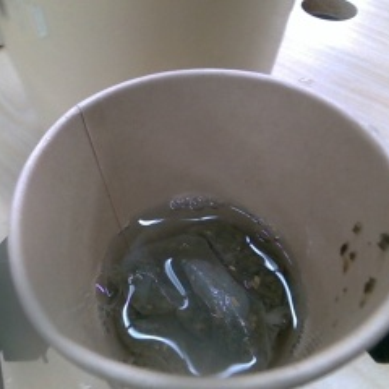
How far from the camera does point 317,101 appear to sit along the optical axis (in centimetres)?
8.9

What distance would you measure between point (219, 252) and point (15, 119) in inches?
6.76

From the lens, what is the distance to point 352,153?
8.5cm

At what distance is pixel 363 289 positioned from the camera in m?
0.076

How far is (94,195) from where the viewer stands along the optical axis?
4.14 inches

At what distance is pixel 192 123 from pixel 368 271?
0.203ft

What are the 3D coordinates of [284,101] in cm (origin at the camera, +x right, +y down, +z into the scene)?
(2.3, -2.4, 9.4)

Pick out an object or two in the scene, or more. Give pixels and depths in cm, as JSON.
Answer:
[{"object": "brown paper cup", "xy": [206, 162], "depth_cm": 12.6}]

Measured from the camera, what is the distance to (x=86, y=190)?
3.84 inches

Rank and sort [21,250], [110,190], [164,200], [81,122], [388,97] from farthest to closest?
[388,97] > [164,200] > [110,190] > [81,122] > [21,250]

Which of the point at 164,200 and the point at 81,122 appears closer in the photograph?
the point at 81,122

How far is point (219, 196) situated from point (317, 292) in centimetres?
5.3

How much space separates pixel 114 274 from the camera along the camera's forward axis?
0.420 feet

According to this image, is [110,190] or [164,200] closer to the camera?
[110,190]

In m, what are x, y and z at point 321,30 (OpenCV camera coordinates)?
(0.108, -0.141, 0.312)

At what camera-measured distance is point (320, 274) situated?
3.98 inches

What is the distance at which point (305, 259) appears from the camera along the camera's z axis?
0.114 metres

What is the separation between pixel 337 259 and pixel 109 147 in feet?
0.222
